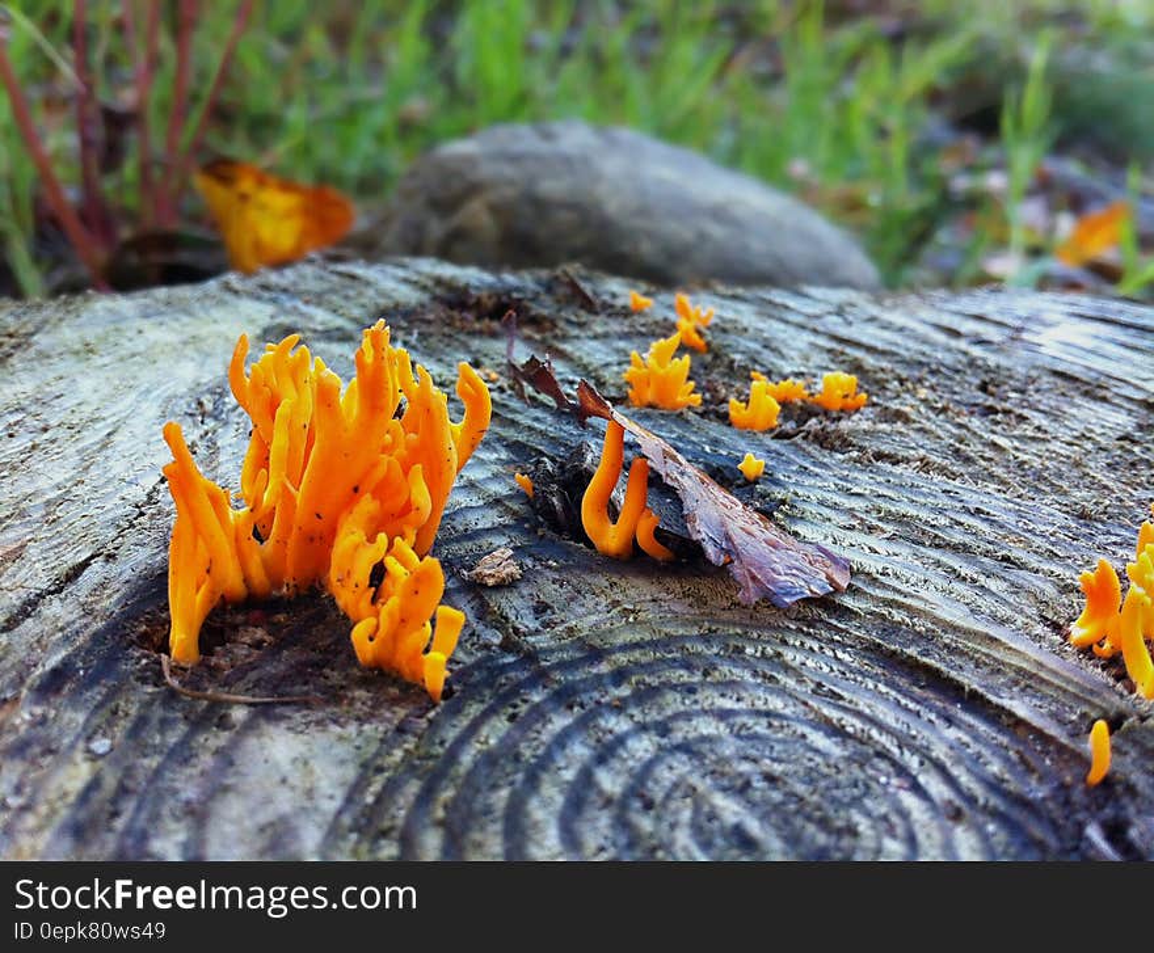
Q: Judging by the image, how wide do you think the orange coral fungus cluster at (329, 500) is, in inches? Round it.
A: 2 inches
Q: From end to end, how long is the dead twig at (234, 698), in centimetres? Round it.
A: 2 centimetres
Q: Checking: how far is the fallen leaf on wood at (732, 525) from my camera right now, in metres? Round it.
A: 0.27 metres
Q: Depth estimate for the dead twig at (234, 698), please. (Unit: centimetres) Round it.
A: 24 centimetres
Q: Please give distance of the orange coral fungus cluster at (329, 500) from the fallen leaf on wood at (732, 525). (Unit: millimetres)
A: 65 millimetres
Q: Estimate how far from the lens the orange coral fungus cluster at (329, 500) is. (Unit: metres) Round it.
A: 0.25 metres
